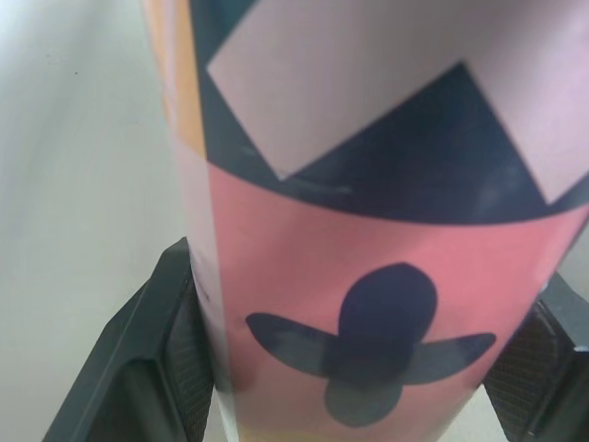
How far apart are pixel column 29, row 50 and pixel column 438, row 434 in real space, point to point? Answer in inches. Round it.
9 in

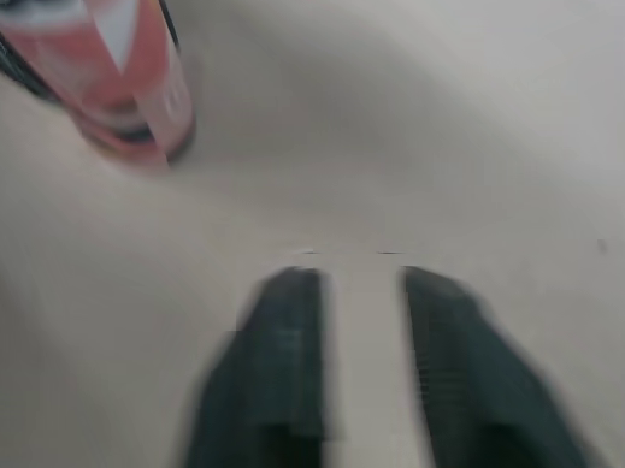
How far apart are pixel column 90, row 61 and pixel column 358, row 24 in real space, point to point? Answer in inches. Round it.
6 in

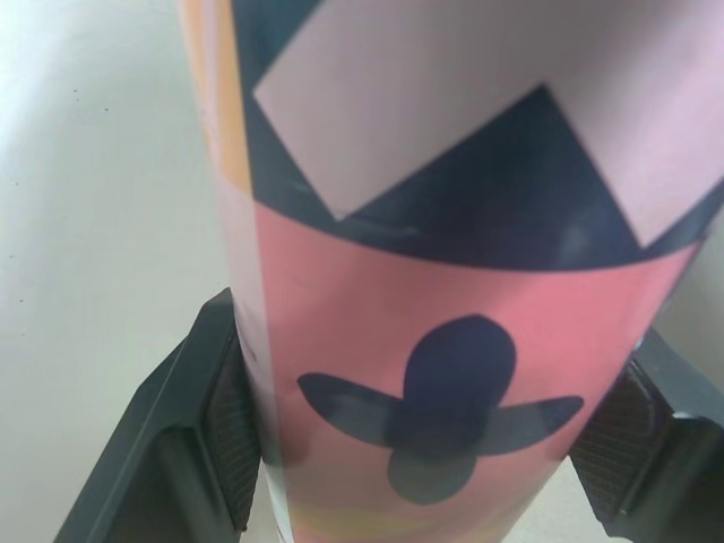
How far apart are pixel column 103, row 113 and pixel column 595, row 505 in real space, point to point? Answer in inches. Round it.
8 in

